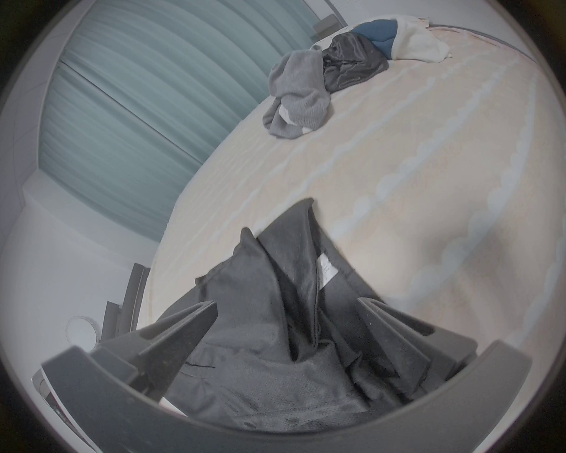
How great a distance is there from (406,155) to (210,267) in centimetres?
30.4

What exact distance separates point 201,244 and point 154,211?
1.97 metres

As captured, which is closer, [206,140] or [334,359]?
[334,359]

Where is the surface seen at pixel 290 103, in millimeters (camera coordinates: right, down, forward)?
(14, -210, 217)

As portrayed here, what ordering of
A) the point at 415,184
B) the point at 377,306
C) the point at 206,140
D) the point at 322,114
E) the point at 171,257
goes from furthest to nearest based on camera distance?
the point at 206,140 → the point at 171,257 → the point at 322,114 → the point at 415,184 → the point at 377,306

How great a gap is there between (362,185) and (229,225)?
217mm

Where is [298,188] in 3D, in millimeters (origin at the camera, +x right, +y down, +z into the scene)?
(20, -48, 185)

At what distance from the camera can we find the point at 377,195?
0.384ft

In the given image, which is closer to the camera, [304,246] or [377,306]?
[377,306]

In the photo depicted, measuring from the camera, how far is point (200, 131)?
1.14 meters

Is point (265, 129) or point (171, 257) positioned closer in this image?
point (265, 129)

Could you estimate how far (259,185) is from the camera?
0.829 ft

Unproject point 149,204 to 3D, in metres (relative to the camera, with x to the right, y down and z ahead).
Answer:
(-1.656, -0.276, 1.526)

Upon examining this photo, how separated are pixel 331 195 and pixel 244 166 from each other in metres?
0.27

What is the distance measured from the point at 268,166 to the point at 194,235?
274 millimetres

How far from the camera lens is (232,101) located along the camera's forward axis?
3.358ft

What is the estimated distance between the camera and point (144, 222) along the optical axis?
1677 mm

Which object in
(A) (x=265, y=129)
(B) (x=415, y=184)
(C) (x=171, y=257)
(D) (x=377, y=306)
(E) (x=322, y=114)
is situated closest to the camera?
(D) (x=377, y=306)

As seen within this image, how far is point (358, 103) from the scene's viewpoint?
0.19 meters

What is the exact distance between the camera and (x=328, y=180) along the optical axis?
0.521 feet

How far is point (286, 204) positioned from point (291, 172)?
5.5cm

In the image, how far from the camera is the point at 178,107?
93.1 centimetres

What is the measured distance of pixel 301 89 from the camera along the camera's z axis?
197 mm
